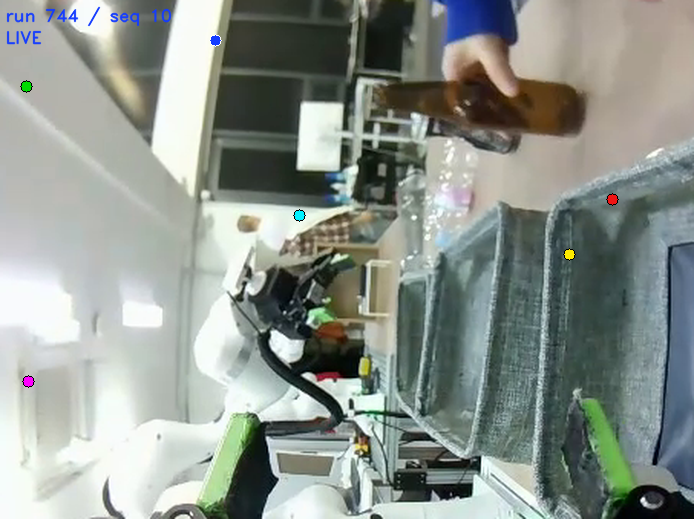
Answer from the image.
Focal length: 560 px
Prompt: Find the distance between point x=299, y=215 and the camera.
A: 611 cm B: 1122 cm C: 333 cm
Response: A

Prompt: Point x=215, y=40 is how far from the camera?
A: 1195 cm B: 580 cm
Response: B

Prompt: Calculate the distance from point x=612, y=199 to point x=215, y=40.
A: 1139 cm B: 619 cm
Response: B

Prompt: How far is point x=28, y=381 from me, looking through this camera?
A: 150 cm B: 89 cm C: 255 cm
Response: C

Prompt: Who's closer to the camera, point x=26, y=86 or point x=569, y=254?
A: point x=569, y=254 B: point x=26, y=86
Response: A

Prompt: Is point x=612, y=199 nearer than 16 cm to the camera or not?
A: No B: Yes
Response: A

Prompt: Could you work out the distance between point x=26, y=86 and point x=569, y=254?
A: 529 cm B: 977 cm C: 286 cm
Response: C

